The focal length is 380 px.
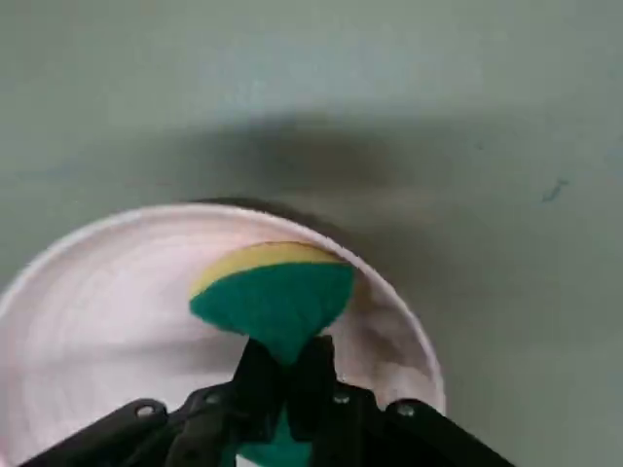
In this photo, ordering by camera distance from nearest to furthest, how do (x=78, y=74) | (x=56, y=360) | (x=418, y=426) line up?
(x=418, y=426), (x=78, y=74), (x=56, y=360)

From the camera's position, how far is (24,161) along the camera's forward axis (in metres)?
0.159

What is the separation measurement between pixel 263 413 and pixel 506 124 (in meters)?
0.140

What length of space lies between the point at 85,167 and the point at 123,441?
0.118m

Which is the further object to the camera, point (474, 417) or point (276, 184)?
point (474, 417)

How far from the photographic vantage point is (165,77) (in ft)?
0.487

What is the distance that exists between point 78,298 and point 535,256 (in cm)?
20.3

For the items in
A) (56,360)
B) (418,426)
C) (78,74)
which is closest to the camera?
(418,426)

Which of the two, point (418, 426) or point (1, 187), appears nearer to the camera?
point (418, 426)

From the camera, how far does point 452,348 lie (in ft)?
0.587

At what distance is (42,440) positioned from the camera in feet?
0.583

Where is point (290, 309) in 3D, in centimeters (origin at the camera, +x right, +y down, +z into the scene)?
(-0.9, 2.7, 13.8)

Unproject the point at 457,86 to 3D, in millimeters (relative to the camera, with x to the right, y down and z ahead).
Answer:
(56, -60, 147)

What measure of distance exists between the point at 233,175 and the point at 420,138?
79mm

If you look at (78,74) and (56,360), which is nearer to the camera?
(78,74)

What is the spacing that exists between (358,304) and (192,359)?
0.084 m

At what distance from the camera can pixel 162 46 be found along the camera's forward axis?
145mm

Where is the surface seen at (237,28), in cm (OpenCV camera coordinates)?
(-3.0, -8.0, 14.3)

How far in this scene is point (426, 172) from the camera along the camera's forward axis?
15.7cm

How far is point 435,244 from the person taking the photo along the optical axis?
0.165 meters

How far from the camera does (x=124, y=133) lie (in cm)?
15.5

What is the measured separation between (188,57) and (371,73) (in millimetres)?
72

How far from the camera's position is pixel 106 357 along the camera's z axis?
17.7cm
